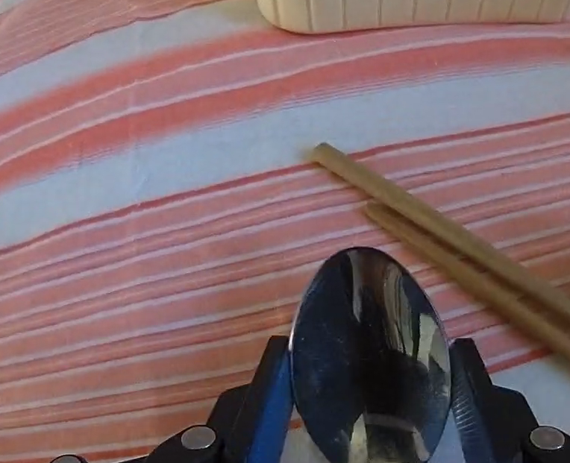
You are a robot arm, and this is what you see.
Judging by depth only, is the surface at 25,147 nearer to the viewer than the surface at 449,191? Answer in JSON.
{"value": false}
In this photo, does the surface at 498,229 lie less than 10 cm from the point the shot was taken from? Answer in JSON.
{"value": false}
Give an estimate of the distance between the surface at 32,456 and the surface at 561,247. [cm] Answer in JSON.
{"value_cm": 18.7}
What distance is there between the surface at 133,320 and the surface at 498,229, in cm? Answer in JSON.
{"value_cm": 11.8}
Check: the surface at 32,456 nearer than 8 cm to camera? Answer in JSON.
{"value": false}
